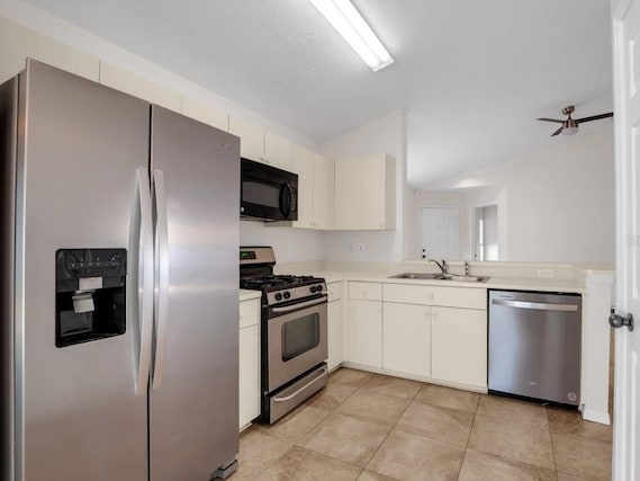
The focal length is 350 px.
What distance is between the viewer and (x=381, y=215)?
3462mm

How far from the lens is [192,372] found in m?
1.62

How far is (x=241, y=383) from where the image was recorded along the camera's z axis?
2111 mm

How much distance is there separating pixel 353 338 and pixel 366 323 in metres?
0.20

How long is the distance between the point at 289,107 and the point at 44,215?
2433 millimetres

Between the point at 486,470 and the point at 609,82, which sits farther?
the point at 609,82

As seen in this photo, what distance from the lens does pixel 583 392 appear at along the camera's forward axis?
2.36 meters

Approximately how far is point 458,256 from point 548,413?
4881 mm

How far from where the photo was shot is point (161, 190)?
57.4 inches

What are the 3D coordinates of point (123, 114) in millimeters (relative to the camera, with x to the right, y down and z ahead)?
(-740, -475, 1357)

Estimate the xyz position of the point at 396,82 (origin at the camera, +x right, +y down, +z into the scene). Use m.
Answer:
(0.67, -1.38, 3.07)

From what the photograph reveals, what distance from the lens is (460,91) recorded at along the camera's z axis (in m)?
3.31

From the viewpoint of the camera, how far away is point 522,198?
5.68 m

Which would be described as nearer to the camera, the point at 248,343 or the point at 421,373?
the point at 248,343

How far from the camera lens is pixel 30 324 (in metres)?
1.12

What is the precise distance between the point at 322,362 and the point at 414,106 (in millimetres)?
2656

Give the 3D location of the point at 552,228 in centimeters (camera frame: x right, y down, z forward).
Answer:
(360, -19, 531)

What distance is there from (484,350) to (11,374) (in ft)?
9.09

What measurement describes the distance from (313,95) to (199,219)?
6.22 ft

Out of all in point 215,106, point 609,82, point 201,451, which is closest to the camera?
point 201,451

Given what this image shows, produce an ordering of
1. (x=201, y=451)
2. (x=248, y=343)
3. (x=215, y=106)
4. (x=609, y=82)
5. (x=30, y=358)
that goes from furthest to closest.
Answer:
(x=609, y=82), (x=215, y=106), (x=248, y=343), (x=201, y=451), (x=30, y=358)

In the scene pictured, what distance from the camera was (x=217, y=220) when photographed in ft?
5.75

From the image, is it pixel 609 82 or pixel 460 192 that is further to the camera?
pixel 460 192
